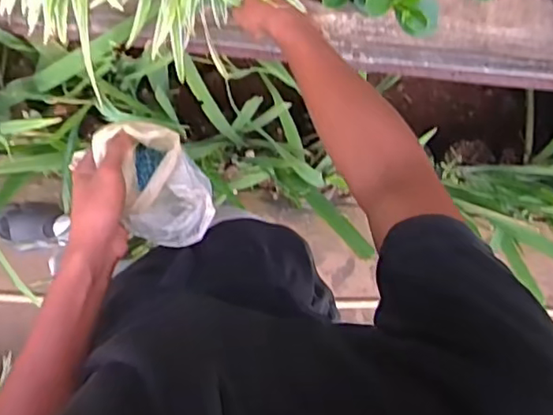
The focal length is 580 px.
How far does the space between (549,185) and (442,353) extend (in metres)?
1.135

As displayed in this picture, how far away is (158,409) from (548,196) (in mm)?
1193

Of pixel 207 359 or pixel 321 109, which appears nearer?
pixel 207 359

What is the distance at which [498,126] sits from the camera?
150.0 centimetres

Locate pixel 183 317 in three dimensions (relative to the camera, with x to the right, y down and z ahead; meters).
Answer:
(-0.074, 0.088, 0.463)

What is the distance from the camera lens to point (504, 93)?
4.858ft

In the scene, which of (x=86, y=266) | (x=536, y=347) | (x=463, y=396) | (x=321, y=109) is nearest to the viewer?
(x=463, y=396)

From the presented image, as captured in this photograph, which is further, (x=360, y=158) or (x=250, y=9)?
(x=250, y=9)

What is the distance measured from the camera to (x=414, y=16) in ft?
2.326

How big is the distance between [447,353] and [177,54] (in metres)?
0.508

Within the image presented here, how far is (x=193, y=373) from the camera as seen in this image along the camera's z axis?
1.174 feet

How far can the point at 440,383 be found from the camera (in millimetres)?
302

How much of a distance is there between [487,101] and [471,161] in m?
0.177

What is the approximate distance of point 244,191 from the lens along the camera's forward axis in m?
1.507

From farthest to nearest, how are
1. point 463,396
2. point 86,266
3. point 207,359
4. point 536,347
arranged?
point 86,266
point 207,359
point 536,347
point 463,396

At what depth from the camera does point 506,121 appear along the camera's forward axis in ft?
4.879

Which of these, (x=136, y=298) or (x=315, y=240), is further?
(x=315, y=240)

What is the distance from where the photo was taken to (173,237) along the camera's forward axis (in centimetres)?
59.8

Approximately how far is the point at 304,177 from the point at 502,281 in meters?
0.696

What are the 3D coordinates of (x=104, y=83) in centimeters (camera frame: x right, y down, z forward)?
(-26.6, -19.2, 89.2)

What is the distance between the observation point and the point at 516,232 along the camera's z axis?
108.5 centimetres

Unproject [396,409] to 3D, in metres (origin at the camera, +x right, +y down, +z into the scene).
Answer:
(0.060, 0.102, 0.295)

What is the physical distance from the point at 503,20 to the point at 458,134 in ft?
2.203
